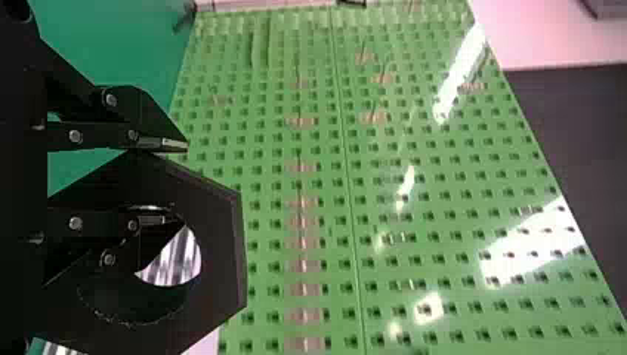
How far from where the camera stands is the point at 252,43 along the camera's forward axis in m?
1.069

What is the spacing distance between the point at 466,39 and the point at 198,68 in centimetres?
87.0

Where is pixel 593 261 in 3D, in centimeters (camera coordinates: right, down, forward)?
(57.7, 16.7, 65.4)

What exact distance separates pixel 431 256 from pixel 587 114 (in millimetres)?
707

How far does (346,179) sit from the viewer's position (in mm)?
780

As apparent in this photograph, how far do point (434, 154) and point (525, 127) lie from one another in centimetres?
26.8

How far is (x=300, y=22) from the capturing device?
111.4 centimetres

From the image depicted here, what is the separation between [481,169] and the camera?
77.8 centimetres

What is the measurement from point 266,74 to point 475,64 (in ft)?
2.100

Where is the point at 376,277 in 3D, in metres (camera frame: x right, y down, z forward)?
(0.126, 0.200, 0.658)

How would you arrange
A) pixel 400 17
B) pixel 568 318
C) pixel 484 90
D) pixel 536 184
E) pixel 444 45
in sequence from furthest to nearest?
pixel 400 17 → pixel 444 45 → pixel 484 90 → pixel 536 184 → pixel 568 318

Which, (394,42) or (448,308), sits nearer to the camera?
(448,308)

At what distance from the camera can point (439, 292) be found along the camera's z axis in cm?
63.8

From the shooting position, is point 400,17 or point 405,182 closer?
point 405,182

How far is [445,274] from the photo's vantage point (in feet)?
2.147

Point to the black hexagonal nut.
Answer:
[221, 244]

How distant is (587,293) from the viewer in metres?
0.624

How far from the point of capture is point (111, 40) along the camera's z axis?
67.4 cm
